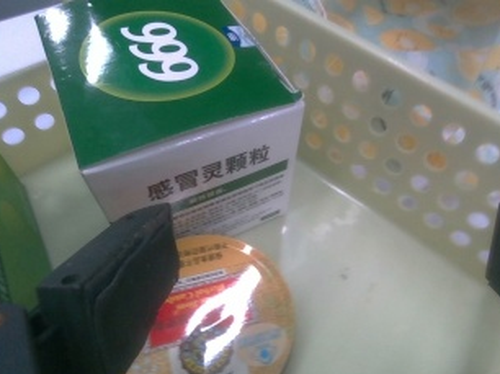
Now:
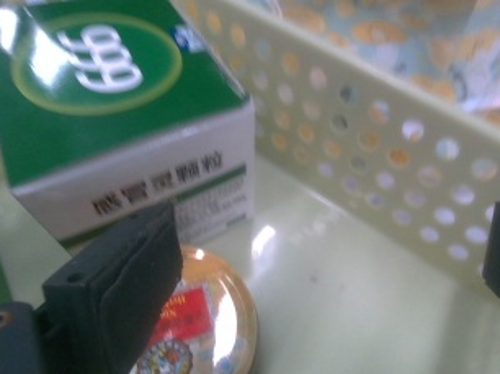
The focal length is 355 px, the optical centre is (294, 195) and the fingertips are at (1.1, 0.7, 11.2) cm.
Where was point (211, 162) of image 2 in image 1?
[258, 155]
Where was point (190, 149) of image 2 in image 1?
[241, 140]
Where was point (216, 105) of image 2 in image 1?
[268, 99]
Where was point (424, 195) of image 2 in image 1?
[458, 198]
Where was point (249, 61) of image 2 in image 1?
[291, 61]
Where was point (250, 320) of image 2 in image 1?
[288, 311]
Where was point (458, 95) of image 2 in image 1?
[488, 103]
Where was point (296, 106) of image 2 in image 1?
[335, 107]
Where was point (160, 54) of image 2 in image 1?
[215, 49]
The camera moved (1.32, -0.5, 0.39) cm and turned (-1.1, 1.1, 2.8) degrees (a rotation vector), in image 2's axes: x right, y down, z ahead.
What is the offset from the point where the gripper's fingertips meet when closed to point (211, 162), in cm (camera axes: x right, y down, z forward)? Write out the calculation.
In image 1: (258, 155)
Lens distortion: small
With the camera's turn undone = (258, 155) rotated by (1.1, -1.1, -2.8) degrees = (249, 150)
Shift in x = 249 − 211 = 38 px
Pixels from centre = 249 − 294 = -45 px
Depth = (focal length × move right − pixels from centre × move ahead) ÷ shift = (355 × 1.32 − (-45) × 0.39) ÷ 38 = (468.6 − (-17.55)) ÷ 38 = 486.15 ÷ 38 = 12.8 cm
Right of the camera = (x − centre x) × depth ÷ focal length = (211 − 294) × 12.8 ÷ 355 = -3.0 cm
Down from the camera = (y − centre y) × depth ÷ focal length = (162 − 195) × 12.8 ÷ 355 = -1.2 cm
Offset = (right, down, depth) − fingertips = (-3.0, -1.2, 12.8) − (1.1, 0.7, 11.2) = (-4.1, -1.9, 1.6) cm
Between the fingers? no
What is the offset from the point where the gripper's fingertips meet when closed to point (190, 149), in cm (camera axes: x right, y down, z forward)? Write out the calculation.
In image 1: (241, 140)
Lens distortion: small
With the camera's turn undone = (241, 140) rotated by (1.1, -1.1, -2.8) degrees = (231, 136)
Shift in x = 231 − 190 = 41 px
Pixels from centre = 231 − 294 = -63 px
Depth = (focal length × move right − pixels from centre × move ahead) ÷ shift = (355 × 1.32 − (-63) × 0.39) ÷ 41 = (468.6 − (-24.57)) ÷ 41 = 493.17 ÷ 41 = 12.0 cm
Right of the camera = (x − centre x) × depth ÷ focal length = (190 − 294) × 12.0 ÷ 355 = -3.5 cm
Down from the camera = (y − centre y) × depth ÷ focal length = (149 − 195) × 12.0 ÷ 355 = -1.6 cm
Offset = (right, down, depth) − fingertips = (-3.5, -1.6, 12.0) − (1.1, 0.7, 11.2) = (-4.6, -2.3, 0.8) cm
Between the fingers? no
